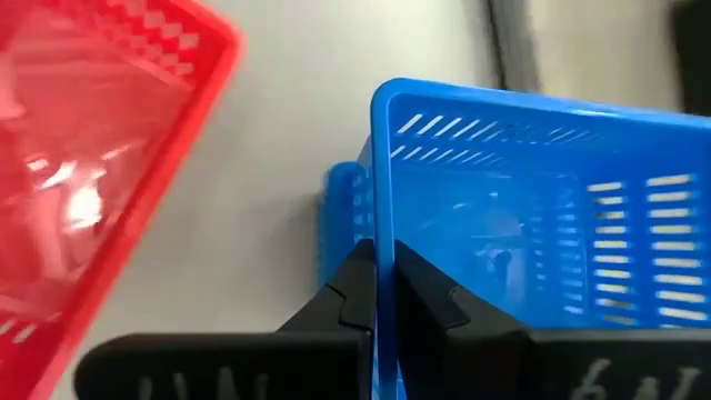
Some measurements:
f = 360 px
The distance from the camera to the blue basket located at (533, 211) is 7.7 in.
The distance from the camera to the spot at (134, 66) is 7.2 in.
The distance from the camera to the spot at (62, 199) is 6.7 in.
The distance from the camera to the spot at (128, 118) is 7.2 in.
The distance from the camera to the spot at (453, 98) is 4.3 in.
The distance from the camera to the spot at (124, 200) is 7.1 in.
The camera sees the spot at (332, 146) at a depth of 9.2 in.
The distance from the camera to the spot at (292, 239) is 8.7 in.
